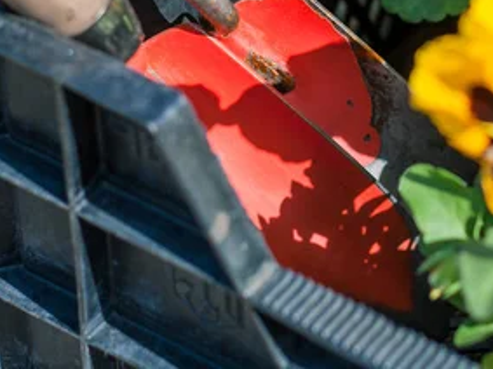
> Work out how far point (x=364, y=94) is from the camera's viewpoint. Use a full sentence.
The range from the camera to point (x=364, y=94) is 67.7 cm.
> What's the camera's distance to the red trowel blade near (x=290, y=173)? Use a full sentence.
The distance between the lens and the red trowel blade near (x=290, y=173) is 64.0 cm.
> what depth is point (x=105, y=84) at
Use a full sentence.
In this image, the depth of point (x=105, y=84) is roughly 54.9 cm.
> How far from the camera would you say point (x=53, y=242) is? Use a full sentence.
Point (x=53, y=242) has a depth from the camera of 61.6 cm.
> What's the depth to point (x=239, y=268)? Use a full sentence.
From the viewpoint of this photo, point (x=239, y=268) is 56.0 cm away.
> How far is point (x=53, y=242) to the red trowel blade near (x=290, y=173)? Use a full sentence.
The actual distance between point (x=53, y=242) and the red trowel blade near (x=290, y=173) is close to 7.7 cm.
